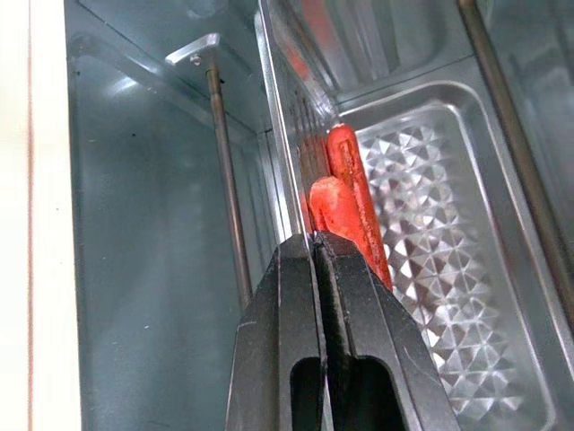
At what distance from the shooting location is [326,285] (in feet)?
0.237

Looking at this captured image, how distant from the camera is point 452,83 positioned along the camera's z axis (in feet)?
0.763

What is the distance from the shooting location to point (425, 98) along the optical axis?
0.251 m

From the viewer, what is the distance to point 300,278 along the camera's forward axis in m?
0.072

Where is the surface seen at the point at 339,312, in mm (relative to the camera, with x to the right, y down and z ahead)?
(10, 18, 65)

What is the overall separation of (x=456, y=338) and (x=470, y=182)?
0.342 ft

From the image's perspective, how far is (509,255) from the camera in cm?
21.8

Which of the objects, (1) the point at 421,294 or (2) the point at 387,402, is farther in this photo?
(1) the point at 421,294

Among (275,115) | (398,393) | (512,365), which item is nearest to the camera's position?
(398,393)

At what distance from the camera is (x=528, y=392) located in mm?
210

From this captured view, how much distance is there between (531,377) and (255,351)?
0.741 feet

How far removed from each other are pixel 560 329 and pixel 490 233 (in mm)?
66

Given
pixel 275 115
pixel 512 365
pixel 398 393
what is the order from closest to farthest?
pixel 398 393
pixel 275 115
pixel 512 365

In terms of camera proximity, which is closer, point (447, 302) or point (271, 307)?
point (271, 307)

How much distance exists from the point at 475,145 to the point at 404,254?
89 mm

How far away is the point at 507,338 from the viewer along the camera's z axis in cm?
21.8

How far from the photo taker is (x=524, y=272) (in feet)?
0.686

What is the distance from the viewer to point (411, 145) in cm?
26.4

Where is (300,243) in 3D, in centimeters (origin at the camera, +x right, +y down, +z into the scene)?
(0.4, 0.7, 8.9)

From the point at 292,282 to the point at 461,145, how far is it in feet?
0.711

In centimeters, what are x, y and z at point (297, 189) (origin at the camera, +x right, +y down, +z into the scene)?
(0.4, -0.8, 11.0)

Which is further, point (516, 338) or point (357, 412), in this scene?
point (516, 338)

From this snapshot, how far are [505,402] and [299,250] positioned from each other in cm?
21.3
